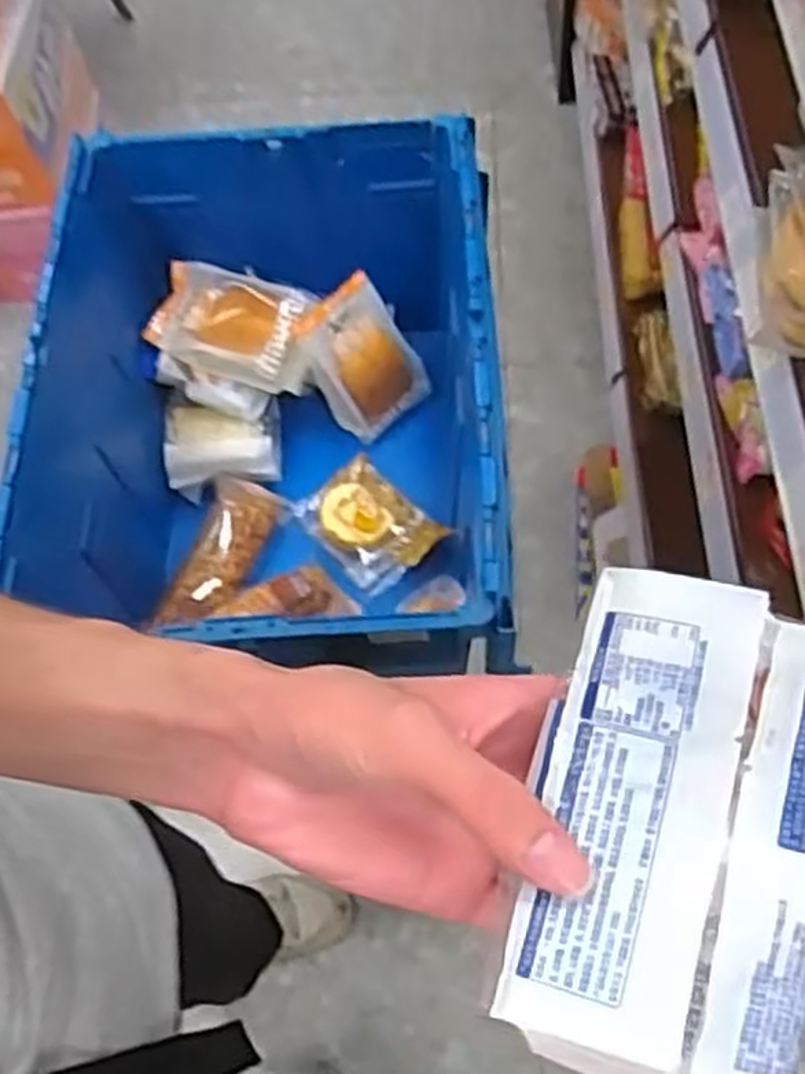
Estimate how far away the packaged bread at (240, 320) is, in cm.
106.3
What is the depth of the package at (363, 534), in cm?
106.0
